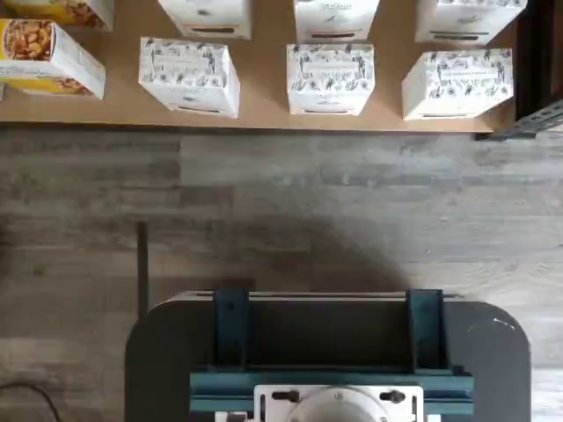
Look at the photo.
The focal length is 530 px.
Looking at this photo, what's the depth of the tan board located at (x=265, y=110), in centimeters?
About 92.0cm.

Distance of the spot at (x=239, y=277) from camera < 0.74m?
No.

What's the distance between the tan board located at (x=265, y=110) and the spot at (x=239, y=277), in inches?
About 12.3in.

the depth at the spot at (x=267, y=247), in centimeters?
About 99.5cm.

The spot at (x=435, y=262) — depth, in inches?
About 38.6in.

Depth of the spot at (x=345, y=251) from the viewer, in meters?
About 0.989m.

